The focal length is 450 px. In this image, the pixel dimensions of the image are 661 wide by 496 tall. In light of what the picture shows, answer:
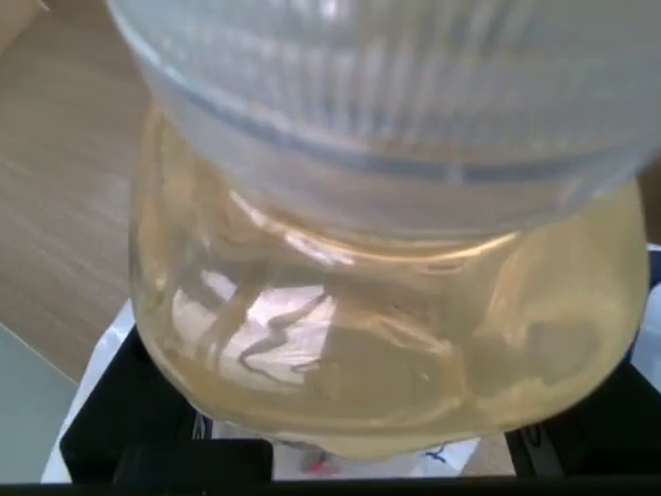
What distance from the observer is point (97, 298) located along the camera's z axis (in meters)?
0.382

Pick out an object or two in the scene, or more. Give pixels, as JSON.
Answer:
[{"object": "bottle", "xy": [387, 276]}]

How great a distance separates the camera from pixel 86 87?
524mm

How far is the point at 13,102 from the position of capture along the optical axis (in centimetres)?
55.1

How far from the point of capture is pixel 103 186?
1.449 ft

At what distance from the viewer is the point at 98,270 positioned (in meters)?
0.395

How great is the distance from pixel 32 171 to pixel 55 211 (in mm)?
80

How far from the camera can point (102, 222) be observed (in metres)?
0.421

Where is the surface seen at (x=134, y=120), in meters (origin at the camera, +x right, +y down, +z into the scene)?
(-0.213, -0.138, 0.475)

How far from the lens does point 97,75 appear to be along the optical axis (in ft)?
1.737

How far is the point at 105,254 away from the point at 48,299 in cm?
6.5

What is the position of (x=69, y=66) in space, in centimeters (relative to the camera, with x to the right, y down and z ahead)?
(-33.4, -23.2, 55.3)

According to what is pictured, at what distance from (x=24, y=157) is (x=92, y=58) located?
0.153 metres

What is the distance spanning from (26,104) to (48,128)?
7.4 cm

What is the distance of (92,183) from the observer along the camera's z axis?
0.448 meters
